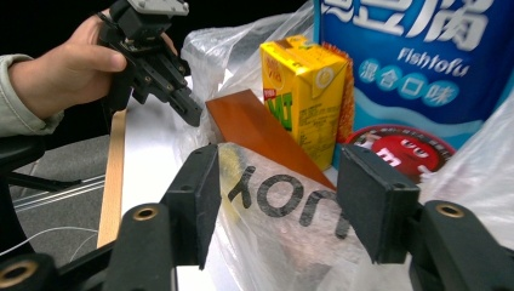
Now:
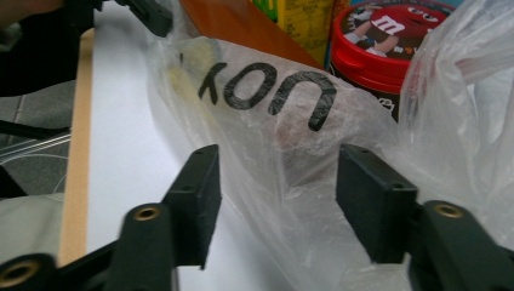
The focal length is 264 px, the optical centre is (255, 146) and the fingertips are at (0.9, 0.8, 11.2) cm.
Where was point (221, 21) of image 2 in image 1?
[245, 131]
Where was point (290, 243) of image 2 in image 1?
out of view
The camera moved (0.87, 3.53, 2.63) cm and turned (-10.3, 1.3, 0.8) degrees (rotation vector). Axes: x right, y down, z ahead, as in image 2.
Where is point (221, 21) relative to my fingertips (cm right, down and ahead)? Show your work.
In image 1: (245, 131)
Lens distortion: small
Corrected for the turn = (245, 131) rotated by (10.3, -1.3, -0.8) degrees = (238, 83)
Disparity in y = 83 - 21 = 62 px
Pixels from centre = 83 - 146 = -63 px
Depth = (focal length * move down - pixels from centre * move ahead) / disparity = (264 * 3.53 - (-63) * 2.63) / 62 = (931.92 - (-165.69)) / 62 = 1097.61 / 62 = 17.7 cm
Right of the camera = (x - centre x) * depth / focal length = (221 - 255) * 17.7 / 264 = -2.3 cm
Down from the camera = (y - centre y) * depth / focal length = (21 - 146) * 17.7 / 264 = -8.4 cm
Offset = (right, down, depth) - fingertips = (-2.3, -8.4, 17.7) - (0.9, 0.8, 11.2) = (-3.2, -9.2, 6.5) cm
Would the fingertips close on that exact spot? no
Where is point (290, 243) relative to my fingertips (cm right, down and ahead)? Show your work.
In image 1: out of view, so can't triangulate
Estimated depth ~ 12.2 cm
Right of the camera = (x - centre x) * depth / focal length = (290 - 255) * 12.2 / 264 = 1.6 cm
Down from the camera = (y - centre y) * depth / focal length = (243 - 146) * 12.2 / 264 = 4.5 cm
Offset = (right, down, depth) - fingertips = (1.6, 4.5, 12.2) - (0.9, 0.8, 11.2) = (0.7, 3.7, 1.0) cm
Would the fingertips close on that exact spot? no
